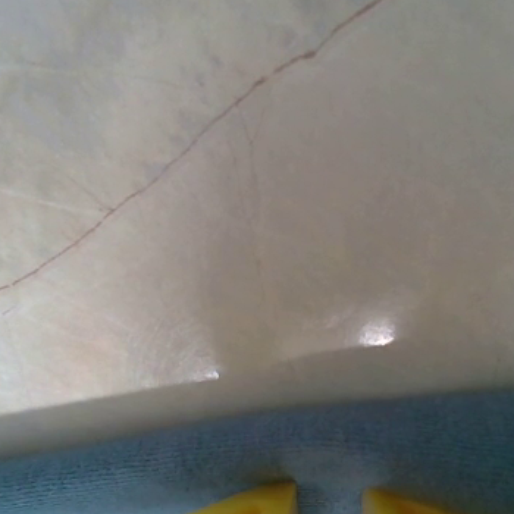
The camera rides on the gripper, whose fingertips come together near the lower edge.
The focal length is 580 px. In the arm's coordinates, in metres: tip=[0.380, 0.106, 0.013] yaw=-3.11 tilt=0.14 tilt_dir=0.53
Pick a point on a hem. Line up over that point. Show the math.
Hem: pixel (328, 505)
Spot straight below the gripper: (329, 511)
Gap right in the image ≈ 0.000 m
Gap up in the image ≈ 0.008 m
Image right, in the arm's axes = (cos(yaw), sin(yaw)) = (cos(-3.11), sin(-3.11)) = (-1.000, -0.032)
Image up, in the arm's axes = (-sin(yaw), cos(yaw)) = (0.032, -1.000)
Move = gap right × image right + gap up × image up = 0.000 × (-1.000, -0.032) + 0.008 × (0.032, -1.000) = (0.000, -0.008) m
New position = tip + move = (0.380, 0.106) + (0.000, -0.008) = (0.380, 0.098) m
Length of the move = √(0.000² + (-0.008)²) = 0.008 m
Lined up to begin with (within 0.02 m)? 0.008 < 0.02, so yes
